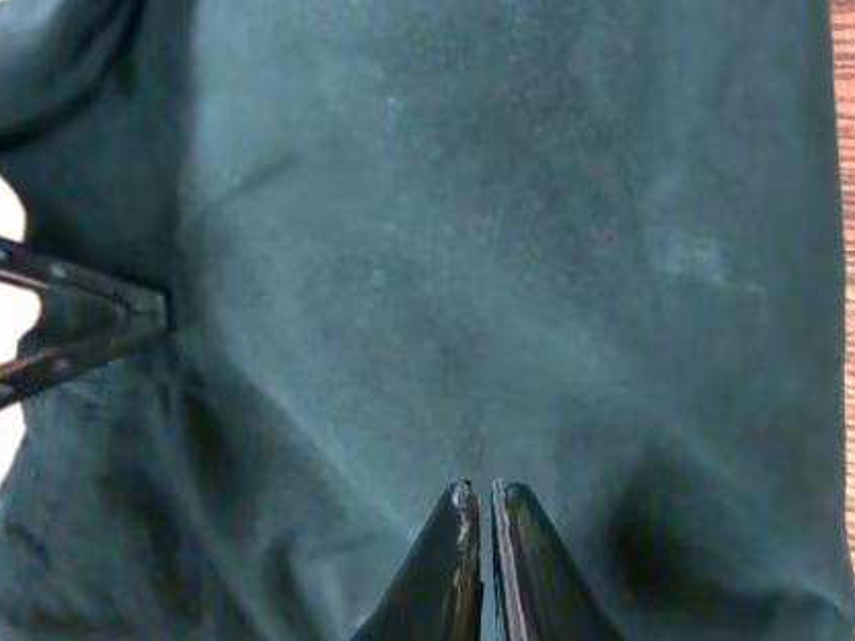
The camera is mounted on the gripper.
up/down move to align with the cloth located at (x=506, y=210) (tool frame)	1.7 centimeters up
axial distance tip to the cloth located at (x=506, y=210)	8.1 centimeters
